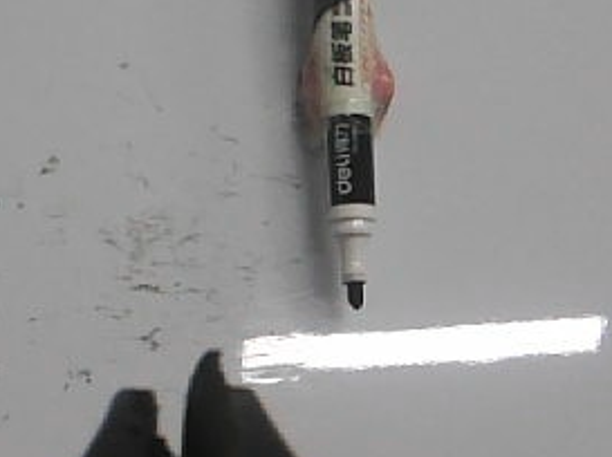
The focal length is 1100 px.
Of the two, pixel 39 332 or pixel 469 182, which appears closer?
pixel 39 332

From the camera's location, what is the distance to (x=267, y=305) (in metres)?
0.348

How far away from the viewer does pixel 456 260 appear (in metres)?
0.357

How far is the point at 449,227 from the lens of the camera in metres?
0.359

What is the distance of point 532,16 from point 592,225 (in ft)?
0.235

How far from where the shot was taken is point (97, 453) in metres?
0.109

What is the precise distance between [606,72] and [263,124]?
0.114 metres

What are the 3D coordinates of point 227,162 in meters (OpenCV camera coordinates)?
(-0.025, -0.021, 0.354)

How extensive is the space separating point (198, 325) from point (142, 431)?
231 millimetres

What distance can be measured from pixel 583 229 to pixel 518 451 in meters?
0.074

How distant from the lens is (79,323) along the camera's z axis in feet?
1.113

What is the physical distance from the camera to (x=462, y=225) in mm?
360

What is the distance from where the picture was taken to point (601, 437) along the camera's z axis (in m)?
0.353

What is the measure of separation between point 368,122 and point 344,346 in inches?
2.78

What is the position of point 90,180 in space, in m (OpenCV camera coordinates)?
(-0.069, -0.015, 0.347)

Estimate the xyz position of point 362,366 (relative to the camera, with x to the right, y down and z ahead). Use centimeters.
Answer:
(1.7, 4.3, 34.8)

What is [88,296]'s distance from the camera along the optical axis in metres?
0.341

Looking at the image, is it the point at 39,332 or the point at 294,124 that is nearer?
the point at 39,332

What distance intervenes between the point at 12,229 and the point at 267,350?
9.0cm

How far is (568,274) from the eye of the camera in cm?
36.1
